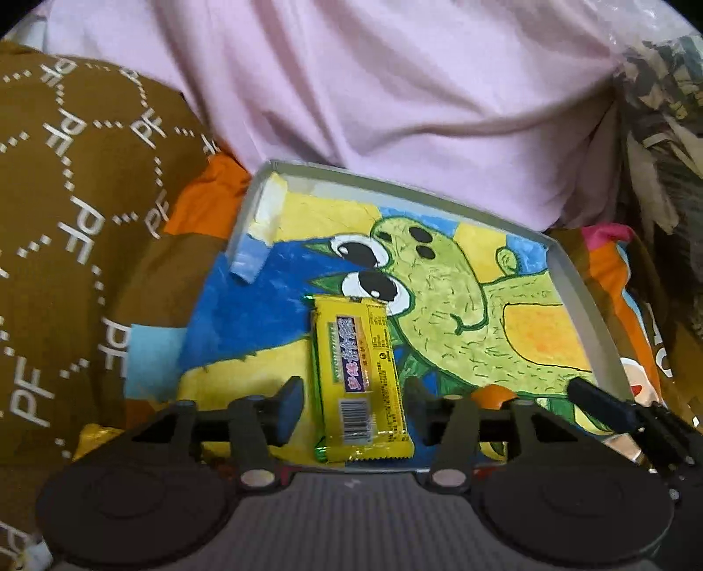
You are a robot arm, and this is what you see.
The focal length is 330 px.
So how much further back is the spot at pixel 324,199 than the spot at pixel 228,316, then? 12.0 cm
So how much further back is the spot at pixel 132,178 than the spot at pixel 545,417, then? 8.6 cm
So how much further back is the spot at pixel 622,342 than the spot at pixel 451,381, then? 4.6 cm
Tell me the distance from the viewpoint to the spot at pixel 597,402. 15.0 cm
Judging from the image, how far is the spot at pixel 324,199 from the spot at pixel 132,178? 17.4 cm
